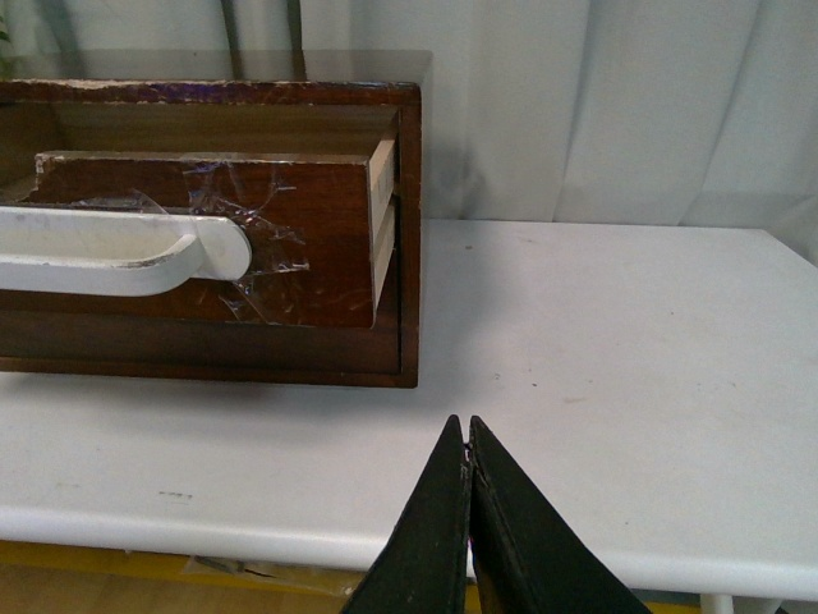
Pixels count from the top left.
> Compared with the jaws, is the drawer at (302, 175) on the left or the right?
left
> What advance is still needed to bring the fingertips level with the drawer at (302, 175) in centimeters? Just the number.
12.5
